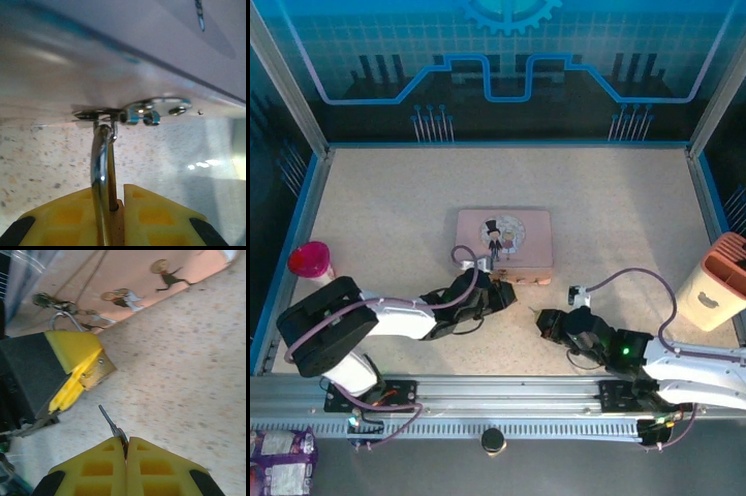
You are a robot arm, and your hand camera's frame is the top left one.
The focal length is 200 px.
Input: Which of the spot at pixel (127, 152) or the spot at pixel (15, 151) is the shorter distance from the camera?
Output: spot at pixel (15, 151)
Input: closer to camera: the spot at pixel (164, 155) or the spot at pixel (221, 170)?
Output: spot at pixel (164, 155)
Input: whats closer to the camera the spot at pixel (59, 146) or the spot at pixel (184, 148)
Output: spot at pixel (59, 146)
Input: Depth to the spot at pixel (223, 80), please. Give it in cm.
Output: 7.2
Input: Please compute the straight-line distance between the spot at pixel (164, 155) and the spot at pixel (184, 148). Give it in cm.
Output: 5.1
